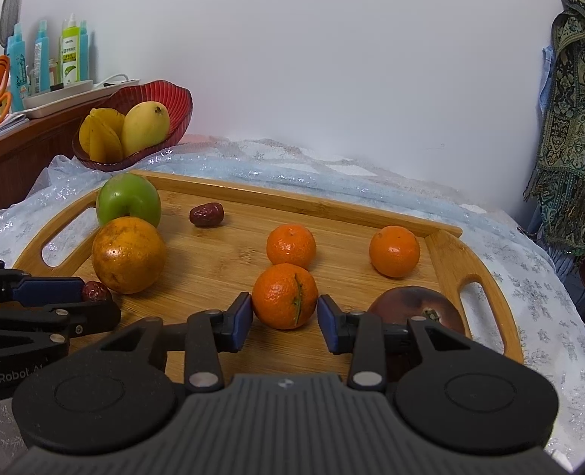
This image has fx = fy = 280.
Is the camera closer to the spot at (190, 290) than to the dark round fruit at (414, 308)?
No
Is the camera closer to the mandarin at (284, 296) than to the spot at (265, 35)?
Yes
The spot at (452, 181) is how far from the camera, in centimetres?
Around 52.9 cm.
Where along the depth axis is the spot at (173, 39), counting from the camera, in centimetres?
I'd estimate 47.2 cm.
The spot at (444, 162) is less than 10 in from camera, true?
No
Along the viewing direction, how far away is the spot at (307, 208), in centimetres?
Around 27.5 cm.
